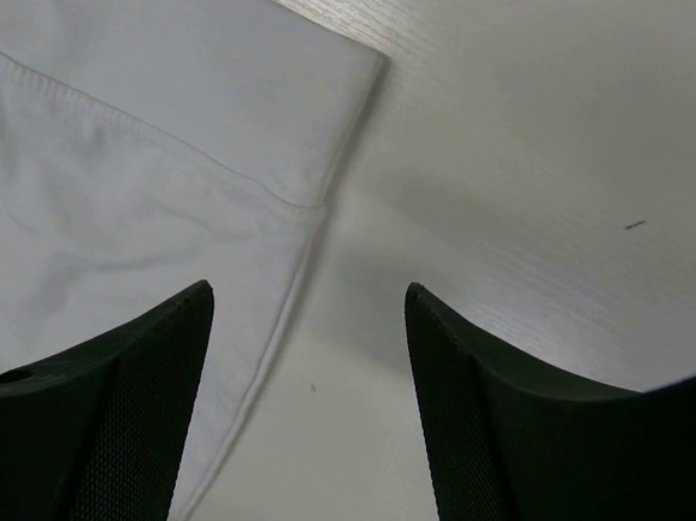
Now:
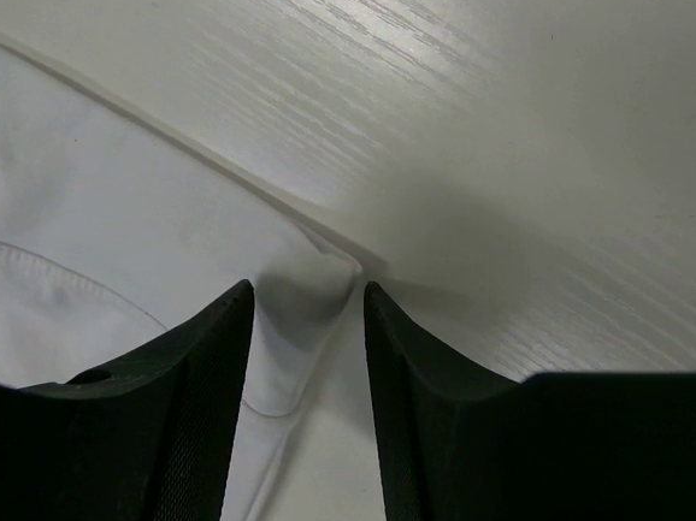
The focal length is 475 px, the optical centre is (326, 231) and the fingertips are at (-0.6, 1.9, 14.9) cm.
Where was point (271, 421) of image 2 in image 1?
[303, 212]
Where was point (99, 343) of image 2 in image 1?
[132, 184]
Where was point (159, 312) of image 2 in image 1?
[197, 140]
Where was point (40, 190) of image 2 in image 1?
[87, 25]
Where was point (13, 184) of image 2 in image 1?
[63, 19]
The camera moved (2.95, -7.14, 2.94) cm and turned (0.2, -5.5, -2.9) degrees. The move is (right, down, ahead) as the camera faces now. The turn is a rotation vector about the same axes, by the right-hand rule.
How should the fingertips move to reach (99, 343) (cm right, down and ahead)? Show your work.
Same point in image 1: (132, 184)
Lens distortion: small
With the camera's turn undone = (132, 184) rotated by (-0.2, 5.5, 2.9) degrees = (186, 179)
Parallax in y = 179 − 343 = -164 px
Pixels from centre = 179 − 231 = -52 px
Depth = (focal length × move down − pixels from centre × move ahead) / parallax = (475 × (-7.14) − (-52) × 2.94) / (-164) = (-3391.5 − (-152.88)) / (-164) = -3238.62 / (-164) = 19.7 cm
Right of the camera = (x − centre x) × depth / focal length = (99 − 326) × 19.7 / 475 = -9.4 cm
Down from the camera = (y − centre y) × depth / focal length = (343 − 231) × 19.7 / 475 = 4.6 cm
Offset = (right, down, depth) − fingertips = (-9.4, 4.6, 19.7) − (-0.6, 1.9, 14.9) = (-8.8, 2.7, 4.8) cm
If I closed now, would that point be between the fingertips? no
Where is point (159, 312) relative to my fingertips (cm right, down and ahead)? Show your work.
Same point in image 1: (197, 140)
Lens distortion: small
With the camera's turn undone = (197, 140) rotated by (-0.2, 5.5, 2.9) degrees = (249, 138)
Parallax in y = 138 − 312 = -174 px
Pixels from centre = 138 − 231 = -93 px
Depth = (focal length × move down − pixels from centre × move ahead) / parallax = (475 × (-7.14) − (-93) × 2.94) / (-174) = (-3391.5 − (-273.42)) / (-174) = -3118.08 / (-174) = 17.9 cm
Right of the camera = (x − centre x) × depth / focal length = (159 − 326) × 17.9 / 475 = -6.3 cm
Down from the camera = (y − centre y) × depth / focal length = (312 − 231) × 17.9 / 475 = 3.1 cm
Offset = (right, down, depth) − fingertips = (-6.3, 3.1, 17.9) − (-0.6, 1.9, 14.9) = (-5.7, 1.2, 3.0) cm
If I closed now, would that point be between the fingertips? no
